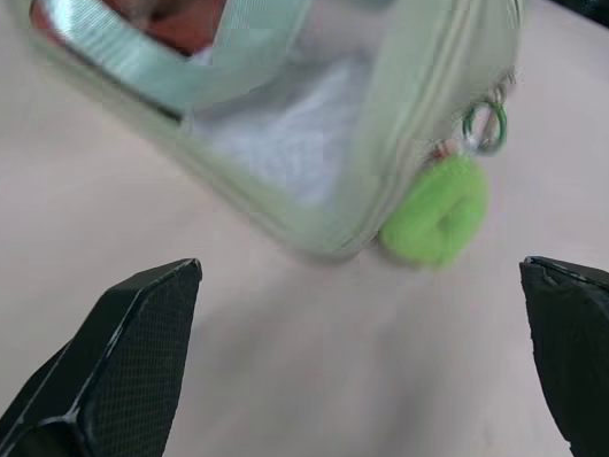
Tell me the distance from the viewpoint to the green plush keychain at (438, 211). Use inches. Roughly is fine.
~8 inches

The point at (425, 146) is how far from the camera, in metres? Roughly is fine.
~0.17 metres

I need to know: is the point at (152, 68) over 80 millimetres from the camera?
yes

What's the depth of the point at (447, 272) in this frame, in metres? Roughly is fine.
~0.21 metres

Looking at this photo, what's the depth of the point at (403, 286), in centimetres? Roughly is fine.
~21 centimetres

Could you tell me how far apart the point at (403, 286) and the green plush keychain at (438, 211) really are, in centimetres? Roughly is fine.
~4 centimetres

